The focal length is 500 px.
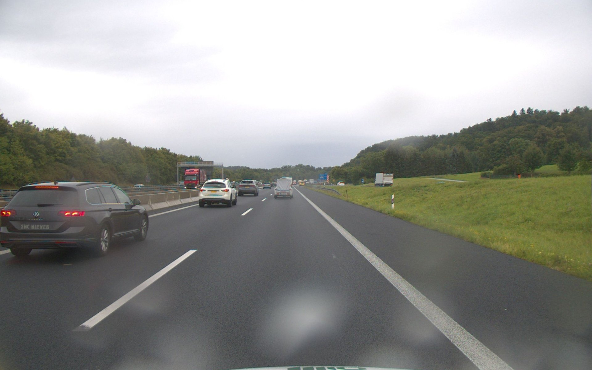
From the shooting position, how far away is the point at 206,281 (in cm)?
773

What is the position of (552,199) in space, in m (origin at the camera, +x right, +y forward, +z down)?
(10.52, 20.79, 0.68)

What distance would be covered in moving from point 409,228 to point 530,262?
731 centimetres

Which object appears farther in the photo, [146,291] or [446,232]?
[446,232]

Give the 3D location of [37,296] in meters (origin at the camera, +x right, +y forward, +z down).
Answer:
(-3.49, 6.61, 1.45)

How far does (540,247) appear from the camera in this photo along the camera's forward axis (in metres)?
11.2

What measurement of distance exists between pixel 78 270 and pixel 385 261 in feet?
18.5

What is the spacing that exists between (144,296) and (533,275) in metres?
6.30

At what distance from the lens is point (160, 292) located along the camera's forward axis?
690 cm

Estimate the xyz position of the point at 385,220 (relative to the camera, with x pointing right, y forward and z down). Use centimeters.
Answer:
(344, 2034, 151)

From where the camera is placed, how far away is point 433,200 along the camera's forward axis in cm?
3296

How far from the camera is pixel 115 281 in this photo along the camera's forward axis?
764 cm

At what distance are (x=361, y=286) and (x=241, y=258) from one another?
3.48 meters

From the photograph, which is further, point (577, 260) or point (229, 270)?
point (577, 260)

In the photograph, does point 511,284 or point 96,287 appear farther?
point 511,284

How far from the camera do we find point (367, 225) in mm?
18155

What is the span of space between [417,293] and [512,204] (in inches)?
680

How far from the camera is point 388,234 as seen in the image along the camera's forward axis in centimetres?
1524

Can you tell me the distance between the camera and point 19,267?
8720 mm

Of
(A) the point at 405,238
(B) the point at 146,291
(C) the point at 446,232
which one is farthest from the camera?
(C) the point at 446,232

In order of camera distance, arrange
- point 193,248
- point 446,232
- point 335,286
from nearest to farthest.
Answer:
1. point 335,286
2. point 193,248
3. point 446,232

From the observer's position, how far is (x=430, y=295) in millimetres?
6932

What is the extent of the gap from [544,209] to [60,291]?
16.9 meters
